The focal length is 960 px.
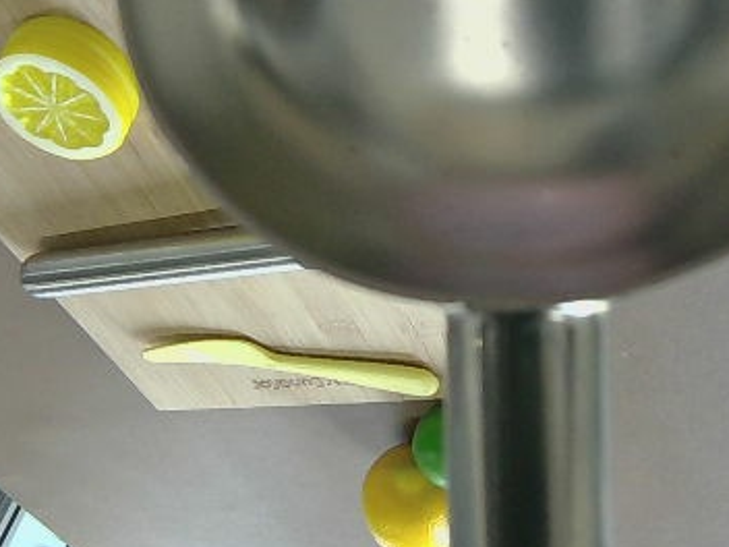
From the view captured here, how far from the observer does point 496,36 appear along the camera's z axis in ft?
0.37

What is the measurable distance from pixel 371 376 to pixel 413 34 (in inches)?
16.56

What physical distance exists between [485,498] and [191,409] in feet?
1.85

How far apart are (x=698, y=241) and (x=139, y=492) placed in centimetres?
70.1

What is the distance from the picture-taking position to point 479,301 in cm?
11.3

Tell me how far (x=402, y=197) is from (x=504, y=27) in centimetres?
2.4

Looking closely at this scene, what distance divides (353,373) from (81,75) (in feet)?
0.74

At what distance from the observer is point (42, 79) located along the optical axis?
0.39m

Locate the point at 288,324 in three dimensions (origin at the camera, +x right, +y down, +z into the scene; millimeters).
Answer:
(-40, 27, 520)

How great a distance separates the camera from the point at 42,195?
0.48 metres

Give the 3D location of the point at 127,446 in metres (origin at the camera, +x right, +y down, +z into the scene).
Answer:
(-0.169, 0.123, 0.713)

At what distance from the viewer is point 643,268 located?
0.400 ft

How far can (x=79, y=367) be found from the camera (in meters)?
0.64

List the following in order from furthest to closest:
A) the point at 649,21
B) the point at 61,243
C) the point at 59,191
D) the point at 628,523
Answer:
the point at 628,523
the point at 61,243
the point at 59,191
the point at 649,21

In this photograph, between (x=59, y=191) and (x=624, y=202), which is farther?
(x=59, y=191)

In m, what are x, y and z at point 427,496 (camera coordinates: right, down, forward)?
(0.038, 0.130, 0.575)

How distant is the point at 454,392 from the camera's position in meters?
0.11

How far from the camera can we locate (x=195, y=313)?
1.751ft

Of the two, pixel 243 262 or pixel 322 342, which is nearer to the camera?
pixel 243 262

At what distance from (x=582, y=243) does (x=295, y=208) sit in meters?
0.04

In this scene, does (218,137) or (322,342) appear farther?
(322,342)

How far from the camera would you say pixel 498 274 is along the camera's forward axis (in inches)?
4.53

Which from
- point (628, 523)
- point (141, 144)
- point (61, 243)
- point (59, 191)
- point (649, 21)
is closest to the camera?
point (649, 21)
